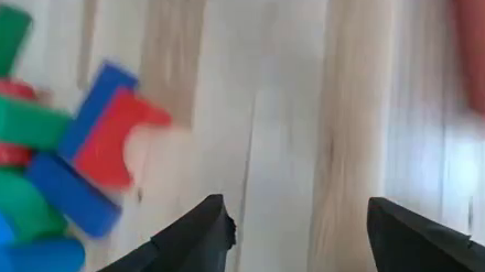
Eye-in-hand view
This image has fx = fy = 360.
Q: Which way, right or left, would I slide the gripper in a photo edit to move it toward the green bar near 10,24?
A: Left.
Q: If you cropped rows off the bottom of the photo one at a time, which of the green bar or the blue cylinder near 32,263 would disappear first?
A: The blue cylinder.
Q: Sideways bump of the green bar with the gripper: leading edge is left or right, camera view?
A: Left.
